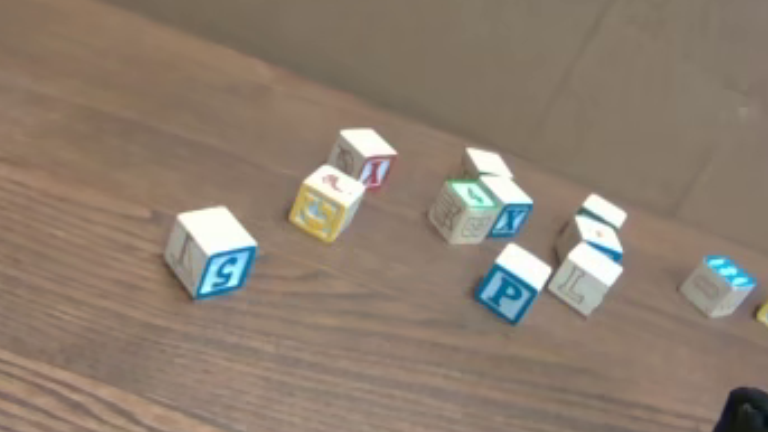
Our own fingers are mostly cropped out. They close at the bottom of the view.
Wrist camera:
Figure out whether the pale wooden cube at 211,251 lies left or right of the hand. left
The pale wooden cube at 211,251 is how far from the camera? Round it. roughly 34 cm
